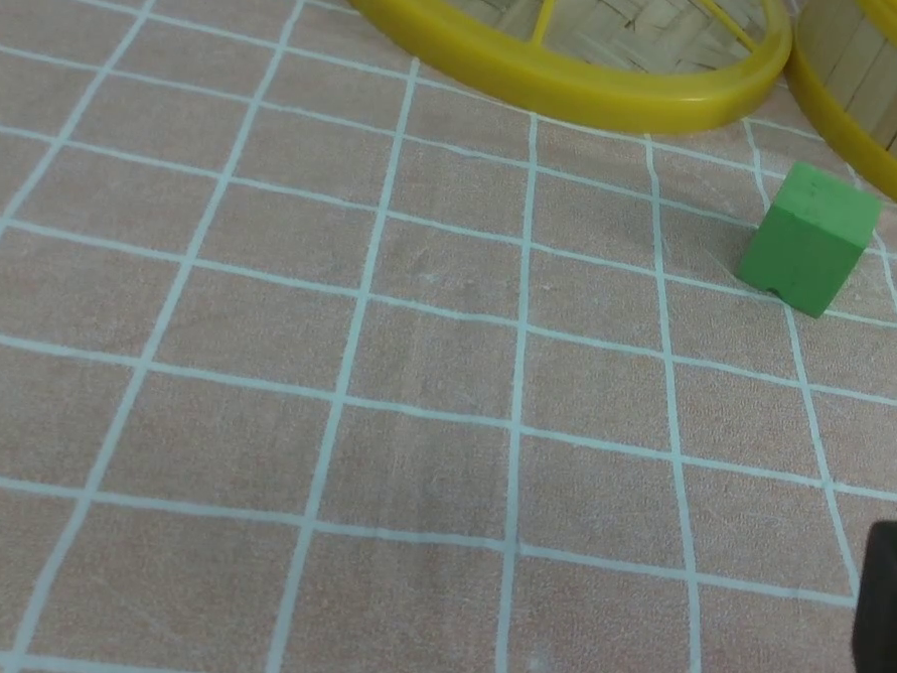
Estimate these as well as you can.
I need the width of the green cube at 808,238.
=> 3.5 cm.
What's the camera's distance to the green cube at 808,238?
=> 30.7 cm.
